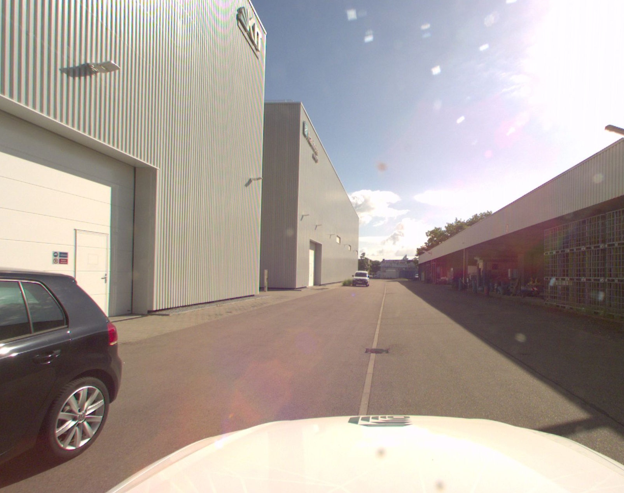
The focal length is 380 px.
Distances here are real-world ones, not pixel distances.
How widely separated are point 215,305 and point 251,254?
5.58 metres

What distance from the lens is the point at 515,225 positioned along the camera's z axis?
19921mm

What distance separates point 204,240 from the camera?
1533 cm

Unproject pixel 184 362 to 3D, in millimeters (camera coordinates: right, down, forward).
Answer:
(-1915, 1776, 6120)

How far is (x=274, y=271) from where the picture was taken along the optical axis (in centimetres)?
3005

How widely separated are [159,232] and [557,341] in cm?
1145

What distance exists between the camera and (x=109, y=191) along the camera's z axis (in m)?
11.5

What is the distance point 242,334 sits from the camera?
28.7ft

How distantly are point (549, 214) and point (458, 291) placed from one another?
14.5 m

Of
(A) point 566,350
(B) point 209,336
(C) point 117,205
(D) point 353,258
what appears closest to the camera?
(A) point 566,350

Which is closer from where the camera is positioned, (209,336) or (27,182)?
(209,336)

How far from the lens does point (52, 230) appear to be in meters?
9.77

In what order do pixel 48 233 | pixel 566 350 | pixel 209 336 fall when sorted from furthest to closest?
pixel 48 233 → pixel 209 336 → pixel 566 350

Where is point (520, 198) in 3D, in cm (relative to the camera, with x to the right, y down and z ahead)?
(1139, -259, 1923)

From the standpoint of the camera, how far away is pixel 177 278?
13.5 metres

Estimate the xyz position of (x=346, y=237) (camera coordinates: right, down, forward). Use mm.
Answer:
(5922, -1345, 62379)

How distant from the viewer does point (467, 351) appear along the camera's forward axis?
667cm

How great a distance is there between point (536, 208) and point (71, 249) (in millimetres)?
18199

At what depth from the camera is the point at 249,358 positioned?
650 centimetres

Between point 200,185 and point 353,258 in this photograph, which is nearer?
point 200,185

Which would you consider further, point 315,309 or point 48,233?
point 315,309

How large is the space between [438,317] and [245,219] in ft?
36.0

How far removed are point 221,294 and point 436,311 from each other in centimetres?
904
